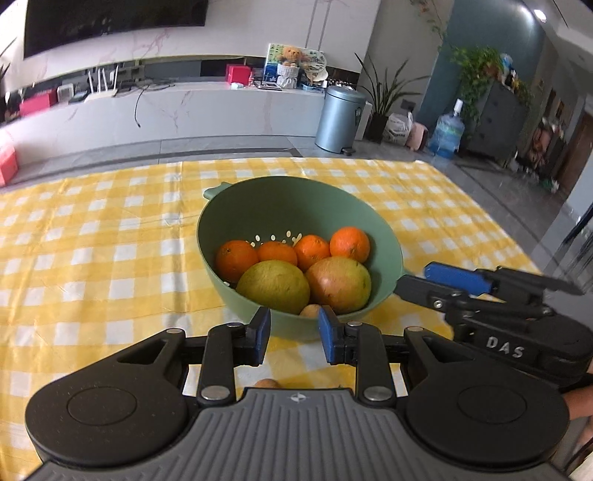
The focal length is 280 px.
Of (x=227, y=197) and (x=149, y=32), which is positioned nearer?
(x=227, y=197)

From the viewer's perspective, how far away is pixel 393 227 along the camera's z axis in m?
0.437

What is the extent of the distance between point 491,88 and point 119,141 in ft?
10.408

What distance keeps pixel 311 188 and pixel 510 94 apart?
130.38 inches

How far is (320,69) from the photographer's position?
63.91 inches

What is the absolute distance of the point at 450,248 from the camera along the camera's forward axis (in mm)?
428

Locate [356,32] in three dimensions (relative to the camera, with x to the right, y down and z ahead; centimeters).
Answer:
(43.1, -156.7, 153.7)

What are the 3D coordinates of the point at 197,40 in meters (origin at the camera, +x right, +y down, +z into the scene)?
(-0.616, -1.273, 1.262)

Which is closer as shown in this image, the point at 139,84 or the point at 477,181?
the point at 139,84

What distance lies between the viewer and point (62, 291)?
8.98 inches

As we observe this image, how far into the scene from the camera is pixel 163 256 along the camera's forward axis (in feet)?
0.989

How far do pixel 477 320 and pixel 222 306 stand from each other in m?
0.230

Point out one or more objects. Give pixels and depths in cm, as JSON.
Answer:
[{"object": "green colander bowl", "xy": [222, 237], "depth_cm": 28.6}, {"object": "yellow checked tablecloth", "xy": [93, 229], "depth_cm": 30.5}]

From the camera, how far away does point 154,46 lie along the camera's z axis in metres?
1.179

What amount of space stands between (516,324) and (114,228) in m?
0.423

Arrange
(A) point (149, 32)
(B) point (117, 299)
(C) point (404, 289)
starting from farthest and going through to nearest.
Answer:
(A) point (149, 32) > (B) point (117, 299) > (C) point (404, 289)

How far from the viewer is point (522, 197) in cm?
226.0

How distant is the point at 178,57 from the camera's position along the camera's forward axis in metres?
1.327
